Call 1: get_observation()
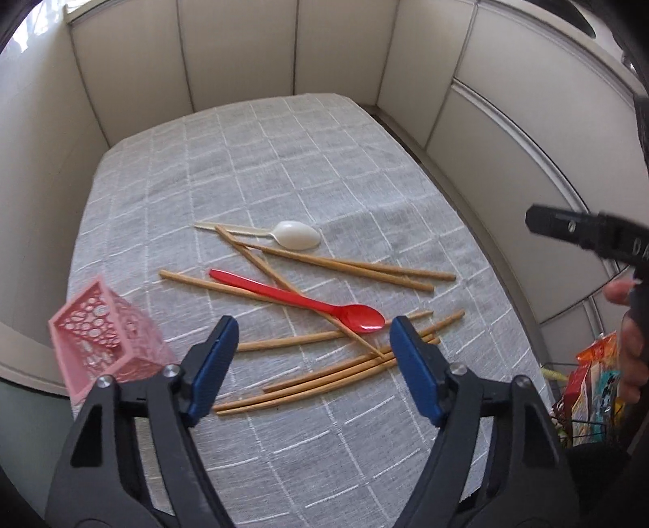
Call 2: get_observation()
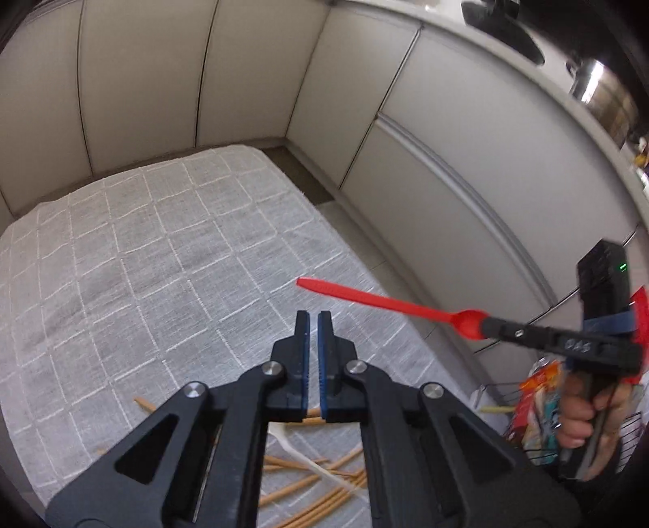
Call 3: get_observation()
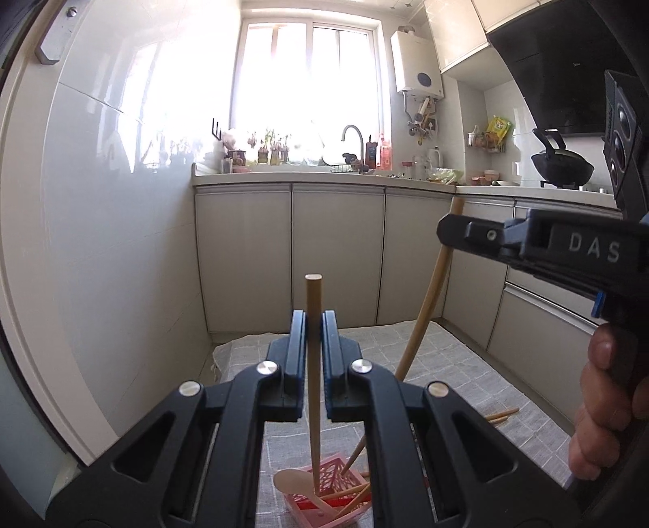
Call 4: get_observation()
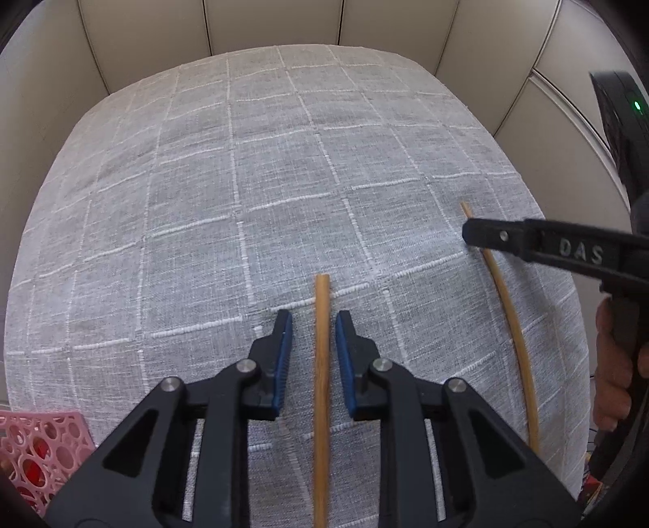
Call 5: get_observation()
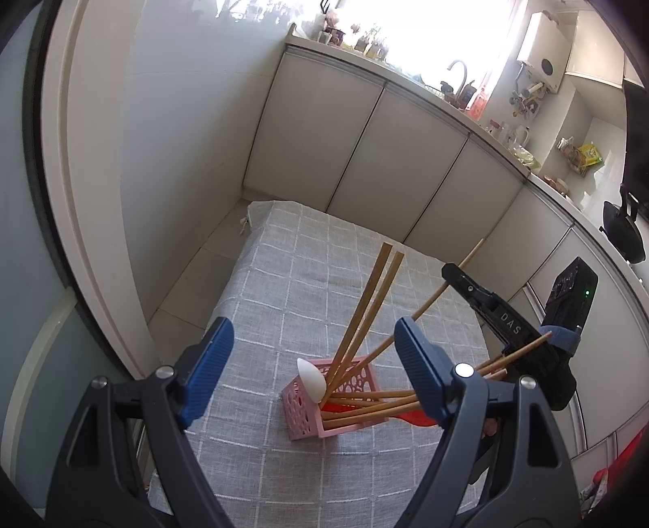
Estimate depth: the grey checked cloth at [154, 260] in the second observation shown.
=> 28.1cm
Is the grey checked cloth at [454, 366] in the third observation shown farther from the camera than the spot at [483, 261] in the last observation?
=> no
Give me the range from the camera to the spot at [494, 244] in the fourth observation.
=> 12.6cm
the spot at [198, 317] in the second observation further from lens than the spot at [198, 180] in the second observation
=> no
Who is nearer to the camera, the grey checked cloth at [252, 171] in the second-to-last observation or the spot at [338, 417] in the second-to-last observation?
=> the spot at [338, 417] in the second-to-last observation
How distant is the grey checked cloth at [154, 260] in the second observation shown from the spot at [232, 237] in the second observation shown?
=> 11.5cm
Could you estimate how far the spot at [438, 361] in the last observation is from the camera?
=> 7.0cm
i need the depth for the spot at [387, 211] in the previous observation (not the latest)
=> 16.1cm
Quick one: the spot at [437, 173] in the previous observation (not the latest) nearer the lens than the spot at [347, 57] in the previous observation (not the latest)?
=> yes
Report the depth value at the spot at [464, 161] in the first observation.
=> 66.4cm
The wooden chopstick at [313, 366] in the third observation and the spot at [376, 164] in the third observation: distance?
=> 160.4cm
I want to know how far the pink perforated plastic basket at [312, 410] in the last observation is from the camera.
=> 18.7cm
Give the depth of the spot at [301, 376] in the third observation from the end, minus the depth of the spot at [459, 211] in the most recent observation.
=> -91.7cm
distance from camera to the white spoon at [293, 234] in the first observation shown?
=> 28.3cm
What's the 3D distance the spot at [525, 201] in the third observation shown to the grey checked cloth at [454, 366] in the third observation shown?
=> 65.0cm
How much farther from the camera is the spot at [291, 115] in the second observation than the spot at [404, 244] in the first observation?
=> 64.9cm
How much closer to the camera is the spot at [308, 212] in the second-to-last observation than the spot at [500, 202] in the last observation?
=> 76.0cm
